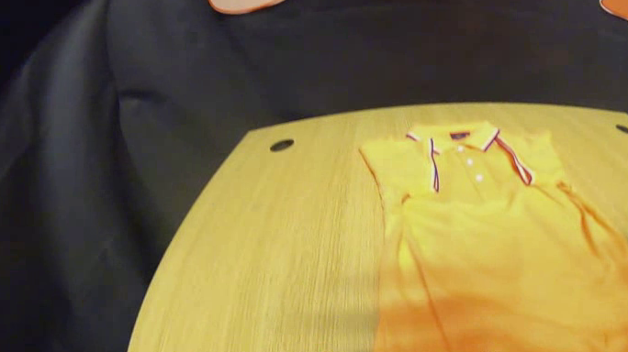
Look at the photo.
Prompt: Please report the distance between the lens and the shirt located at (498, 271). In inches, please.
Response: 8.0

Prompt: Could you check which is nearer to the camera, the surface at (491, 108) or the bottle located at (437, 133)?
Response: bottle not found

